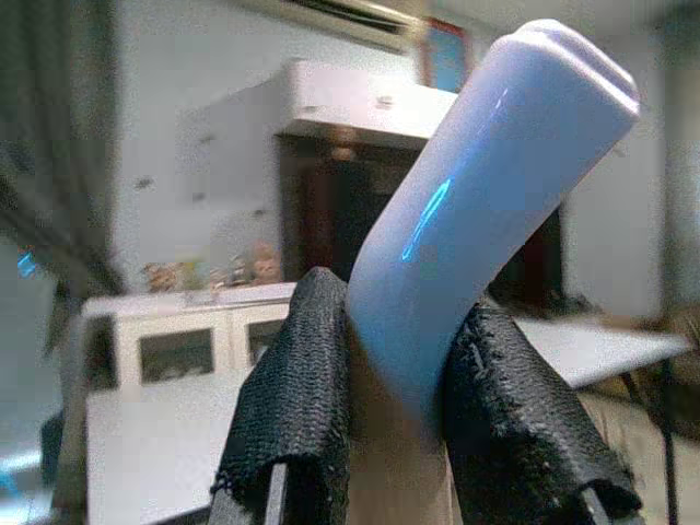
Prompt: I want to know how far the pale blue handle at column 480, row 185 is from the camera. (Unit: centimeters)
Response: About 6.9 centimeters

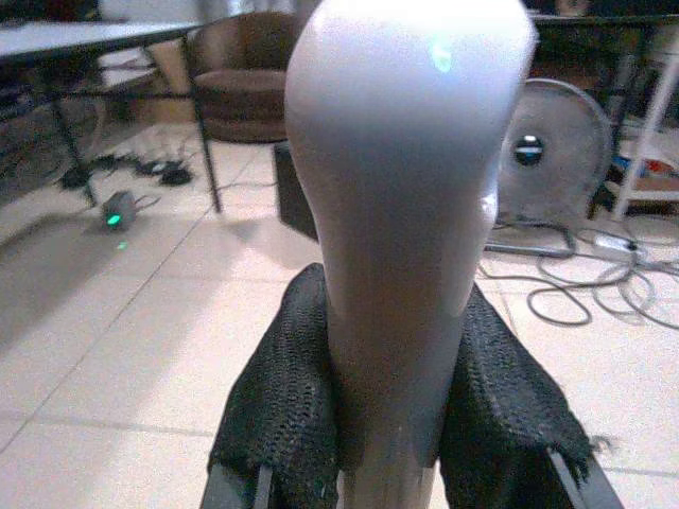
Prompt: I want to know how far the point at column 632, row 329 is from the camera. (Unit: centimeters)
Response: About 102.6 centimeters

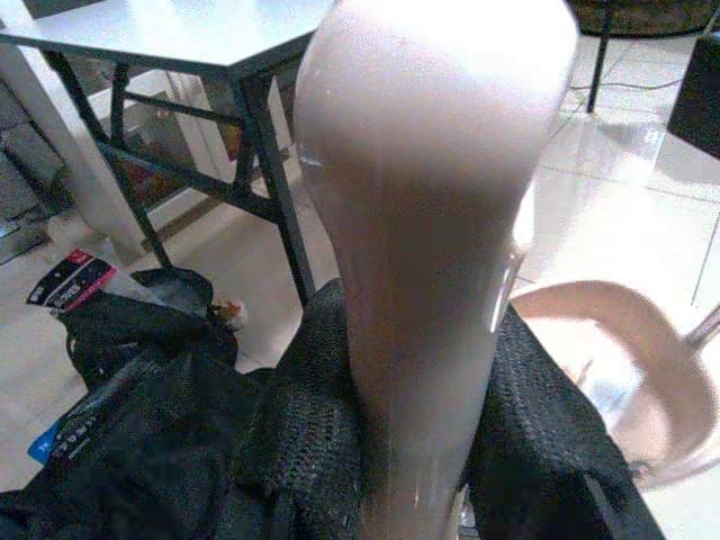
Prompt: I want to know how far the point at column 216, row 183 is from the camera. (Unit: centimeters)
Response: About 75.6 centimeters

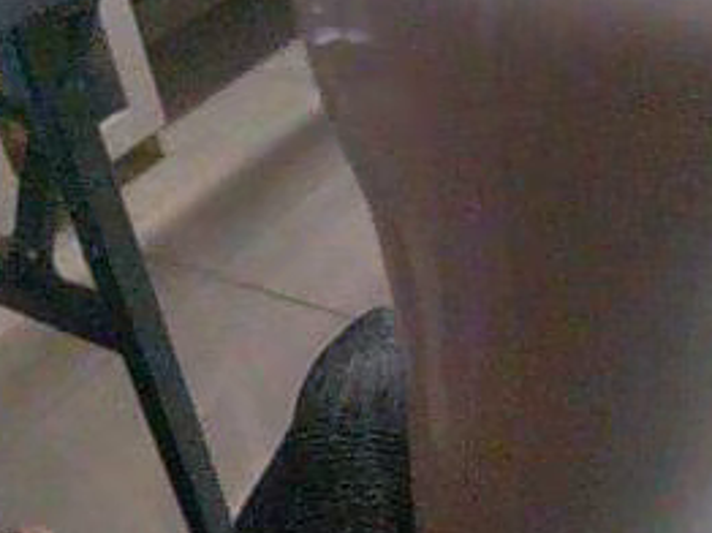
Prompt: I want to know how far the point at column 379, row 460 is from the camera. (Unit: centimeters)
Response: About 6.8 centimeters

